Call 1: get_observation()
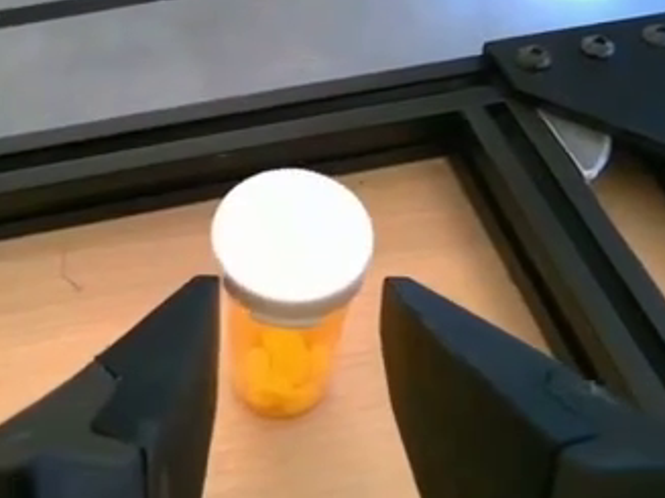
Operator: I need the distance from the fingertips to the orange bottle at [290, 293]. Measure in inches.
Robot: 0.4
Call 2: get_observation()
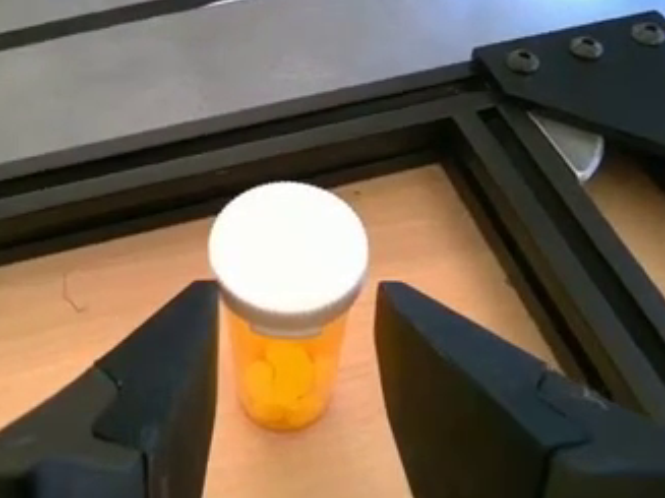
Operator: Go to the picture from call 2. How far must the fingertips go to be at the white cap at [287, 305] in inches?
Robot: 0.4
